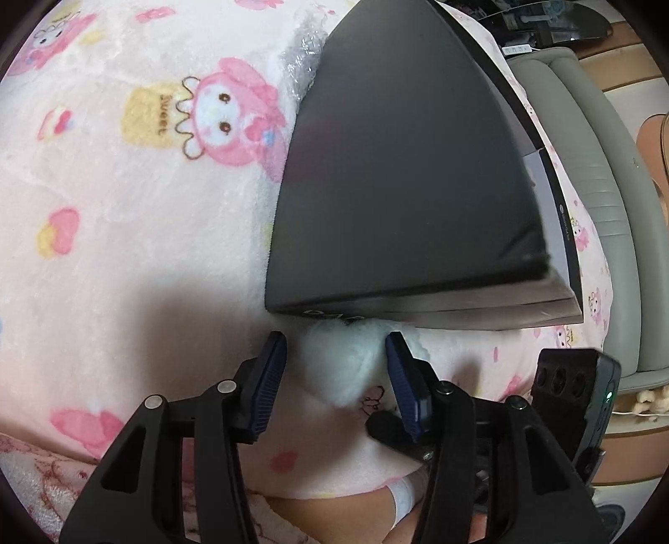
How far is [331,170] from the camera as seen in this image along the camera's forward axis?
0.279ft

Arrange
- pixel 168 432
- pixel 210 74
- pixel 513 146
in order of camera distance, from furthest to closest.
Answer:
1. pixel 210 74
2. pixel 168 432
3. pixel 513 146

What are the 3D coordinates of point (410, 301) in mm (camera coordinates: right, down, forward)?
(19, 7, 61)

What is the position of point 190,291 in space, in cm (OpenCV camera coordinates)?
(-5.8, 0.7, 9.4)

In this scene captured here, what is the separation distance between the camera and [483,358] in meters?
0.23

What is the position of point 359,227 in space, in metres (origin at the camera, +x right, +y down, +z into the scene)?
(0.007, -0.012, 0.066)

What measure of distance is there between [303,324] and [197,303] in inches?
2.05

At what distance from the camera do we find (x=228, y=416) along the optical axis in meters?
0.07

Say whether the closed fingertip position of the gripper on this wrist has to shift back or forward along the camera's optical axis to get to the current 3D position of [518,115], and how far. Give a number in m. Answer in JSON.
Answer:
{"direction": "forward", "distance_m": 0.068}

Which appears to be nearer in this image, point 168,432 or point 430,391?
point 168,432

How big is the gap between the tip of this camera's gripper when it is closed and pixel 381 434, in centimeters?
7.7

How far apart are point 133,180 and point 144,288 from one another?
47 millimetres

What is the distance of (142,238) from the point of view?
0.08 meters

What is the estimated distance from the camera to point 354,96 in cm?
8.5

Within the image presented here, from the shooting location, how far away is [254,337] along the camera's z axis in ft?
0.36

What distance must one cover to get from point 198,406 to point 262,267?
6.7 centimetres

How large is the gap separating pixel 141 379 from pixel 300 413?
8.0cm

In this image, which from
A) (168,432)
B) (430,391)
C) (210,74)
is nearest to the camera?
(168,432)

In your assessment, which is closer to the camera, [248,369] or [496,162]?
[496,162]

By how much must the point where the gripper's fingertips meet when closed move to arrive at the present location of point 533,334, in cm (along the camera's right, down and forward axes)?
(30.1, 5.7, 16.0)

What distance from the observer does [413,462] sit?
0.543 feet

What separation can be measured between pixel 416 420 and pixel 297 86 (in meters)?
0.19

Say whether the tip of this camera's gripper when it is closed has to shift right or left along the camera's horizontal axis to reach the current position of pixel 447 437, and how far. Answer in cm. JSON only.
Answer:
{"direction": "right", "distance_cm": 3.2}

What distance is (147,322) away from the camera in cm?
8.2

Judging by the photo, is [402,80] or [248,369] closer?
[402,80]

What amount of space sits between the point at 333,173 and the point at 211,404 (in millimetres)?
87

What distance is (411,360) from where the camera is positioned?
0.326 ft
